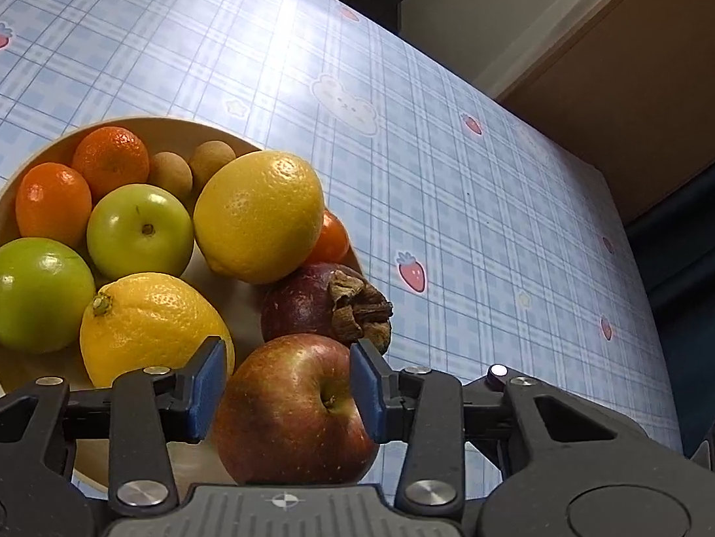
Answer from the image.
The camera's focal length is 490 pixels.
Which way, up or down in the image, would the red apple near (287, 423) have to slide to end up at the green apple near (138, 230)? Answer in JSON.
=> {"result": "up"}
As the image shows it, is the green apple near (138, 230) left or right of the red apple near (287, 423)? Answer in JSON.
=> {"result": "left"}
With the green apple near (138, 230) as the reference, is the large lemon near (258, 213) to its left or right in the image? Answer in JSON.
=> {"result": "right"}
